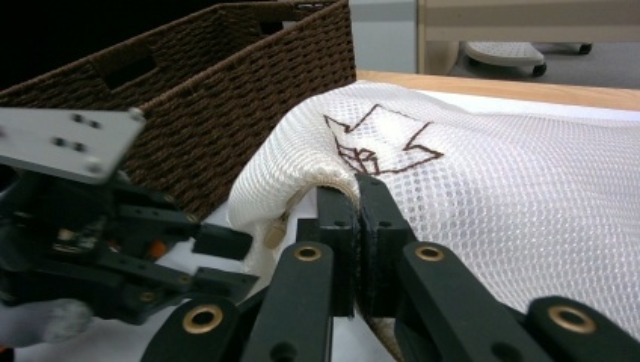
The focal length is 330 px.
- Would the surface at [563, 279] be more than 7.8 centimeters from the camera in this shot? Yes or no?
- yes
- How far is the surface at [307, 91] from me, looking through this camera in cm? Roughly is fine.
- 39 centimeters
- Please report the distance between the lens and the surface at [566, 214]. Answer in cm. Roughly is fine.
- 15 centimeters
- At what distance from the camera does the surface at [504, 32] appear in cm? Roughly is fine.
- 123 centimeters
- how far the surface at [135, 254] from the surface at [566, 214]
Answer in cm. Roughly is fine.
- 24 centimeters
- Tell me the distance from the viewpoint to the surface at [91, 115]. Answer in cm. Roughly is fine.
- 16 centimeters
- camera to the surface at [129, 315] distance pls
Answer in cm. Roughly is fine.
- 18 centimeters
